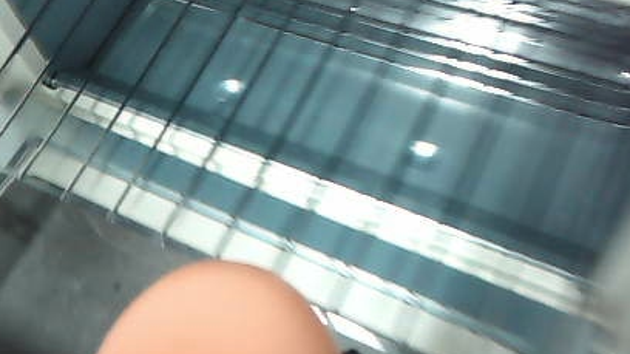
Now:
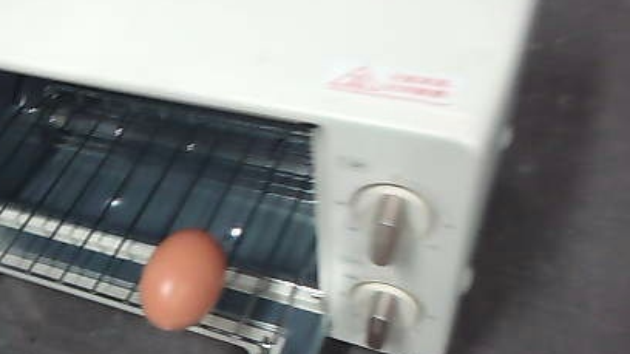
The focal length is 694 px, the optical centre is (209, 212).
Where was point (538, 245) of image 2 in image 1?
out of view
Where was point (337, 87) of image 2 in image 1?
out of view
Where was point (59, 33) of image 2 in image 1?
out of view
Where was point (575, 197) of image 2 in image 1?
out of view
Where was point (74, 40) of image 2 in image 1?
out of view
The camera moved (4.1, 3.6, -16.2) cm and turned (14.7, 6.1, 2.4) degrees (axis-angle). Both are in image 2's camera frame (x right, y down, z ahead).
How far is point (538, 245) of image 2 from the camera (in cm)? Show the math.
Match in image 1: out of view, so can't triangulate
Depth ≈ 47.1 cm
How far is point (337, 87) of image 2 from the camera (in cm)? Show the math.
Match in image 1: out of view, so can't triangulate
Depth ≈ 29.6 cm
